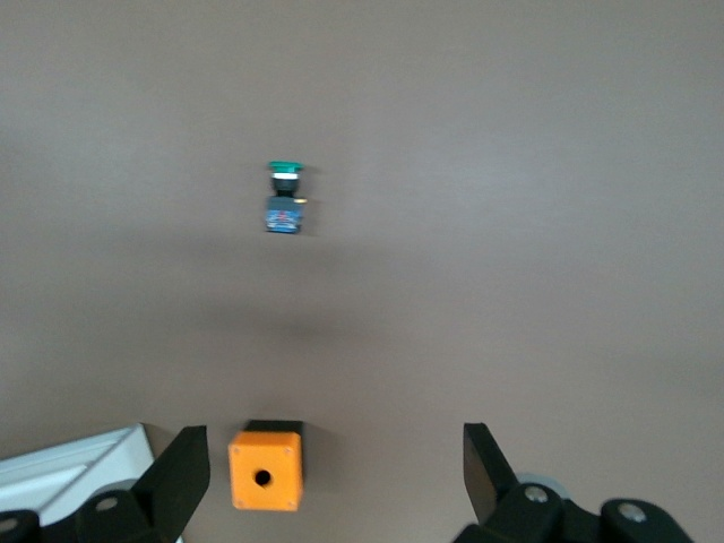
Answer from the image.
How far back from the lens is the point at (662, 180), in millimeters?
470 mm
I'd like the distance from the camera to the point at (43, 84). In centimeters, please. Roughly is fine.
51 cm
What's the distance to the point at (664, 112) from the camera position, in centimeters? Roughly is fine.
46 cm
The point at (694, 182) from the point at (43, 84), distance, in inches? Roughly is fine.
29 in
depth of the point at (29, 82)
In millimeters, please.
508 mm
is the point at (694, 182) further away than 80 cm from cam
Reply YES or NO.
NO
